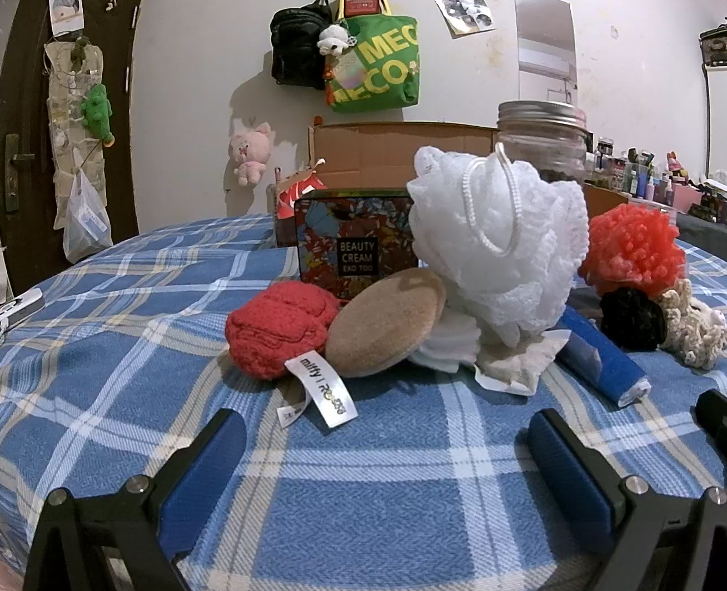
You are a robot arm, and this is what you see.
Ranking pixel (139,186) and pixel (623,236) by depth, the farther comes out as pixel (139,186).
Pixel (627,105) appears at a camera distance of 1074 mm.
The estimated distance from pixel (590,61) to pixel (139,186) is 2184 mm.
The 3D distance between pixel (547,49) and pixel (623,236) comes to 1519 mm.
